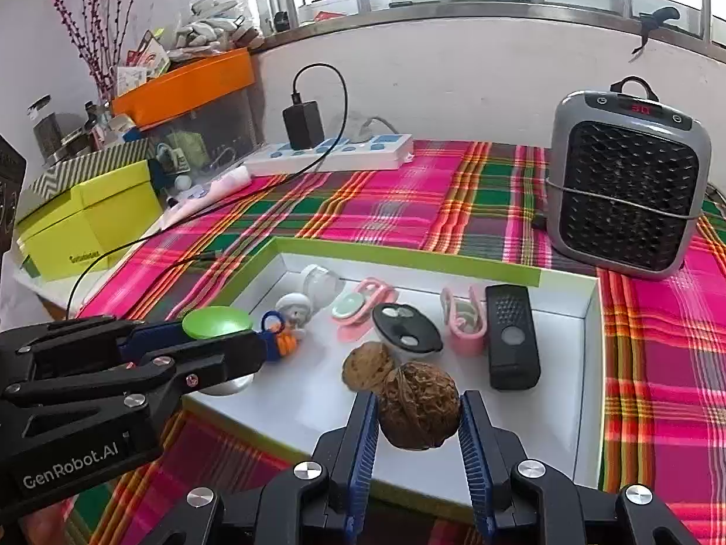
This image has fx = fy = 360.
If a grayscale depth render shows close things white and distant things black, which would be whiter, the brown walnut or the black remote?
the brown walnut
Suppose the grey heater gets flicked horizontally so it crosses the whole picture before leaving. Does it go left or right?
left
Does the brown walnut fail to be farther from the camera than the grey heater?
yes
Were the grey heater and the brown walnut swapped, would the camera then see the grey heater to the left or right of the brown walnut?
left
